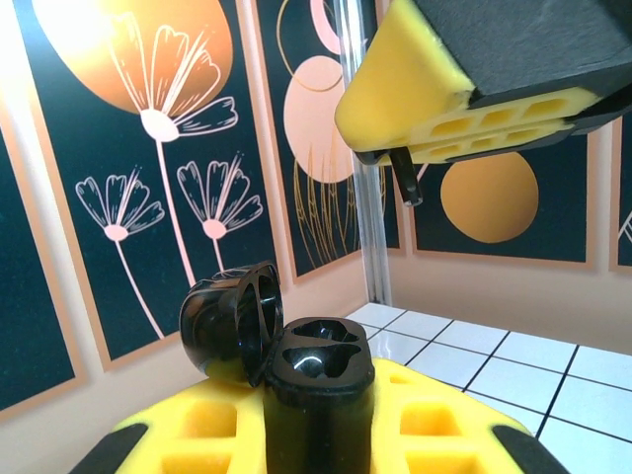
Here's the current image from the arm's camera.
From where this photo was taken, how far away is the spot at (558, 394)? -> 49.7 centimeters.
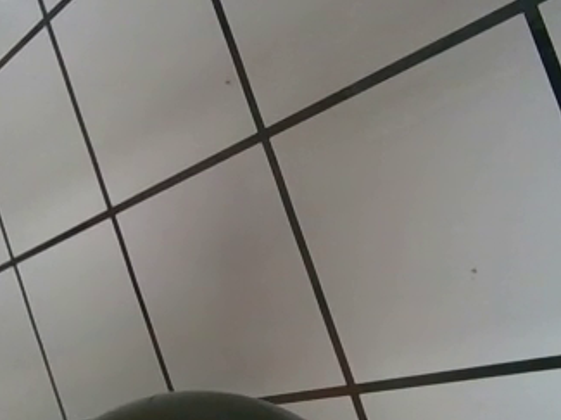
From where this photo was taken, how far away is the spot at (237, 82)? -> 26.4 centimeters.
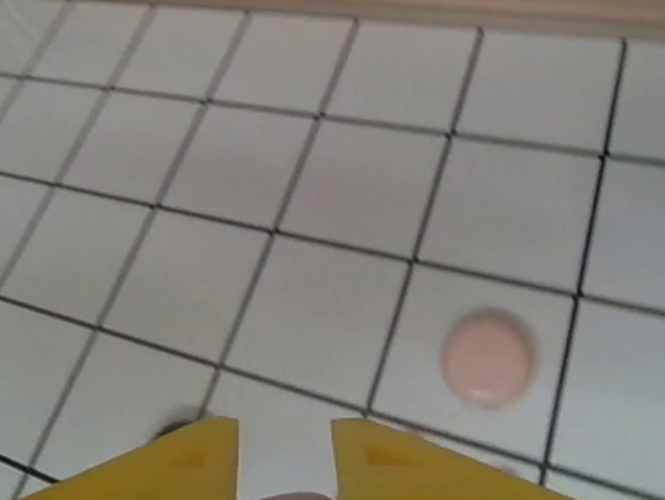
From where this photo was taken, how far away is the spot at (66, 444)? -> 46.3 centimeters.
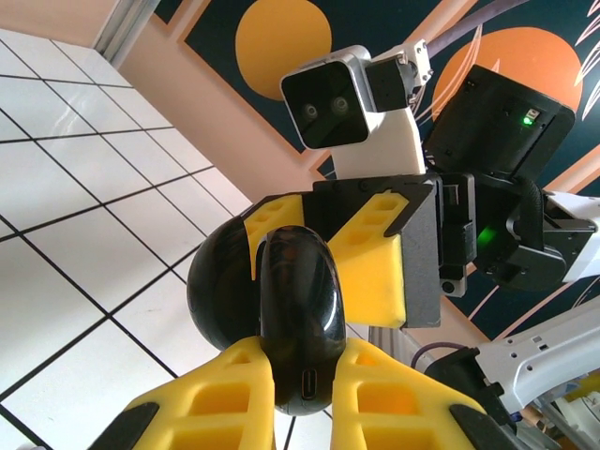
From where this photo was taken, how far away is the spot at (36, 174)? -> 36.2 centimeters.
